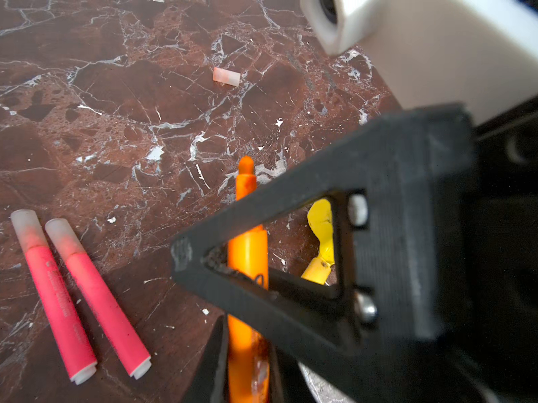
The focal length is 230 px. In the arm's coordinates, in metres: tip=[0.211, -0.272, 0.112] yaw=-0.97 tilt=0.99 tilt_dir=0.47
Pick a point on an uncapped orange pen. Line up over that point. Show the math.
Uncapped orange pen: at (248, 251)
Where the gripper would land: (248, 331)
Error right in the picture ≈ -0.004 m
Error up in the picture ≈ 0.024 m
Picture right, in the arm's axes = (cos(yaw), sin(yaw)) = (cos(-0.97), sin(-0.97)) = (0.565, -0.825)
Picture up, in the arm's axes = (-sin(yaw), cos(yaw)) = (0.825, 0.565)
Move = error right × picture right + error up × picture up = -0.004 × (0.565, -0.825) + 0.024 × (0.825, 0.565) = (0.018, 0.017) m
Goal = tip + move = (0.211, -0.272) + (0.018, 0.017) = (0.229, -0.255) m
Length of the move = √(0.018² + 0.017²) = 0.025 m
Lined up already (within 0.02 m)? 0.025 ≥ 0.02, so no
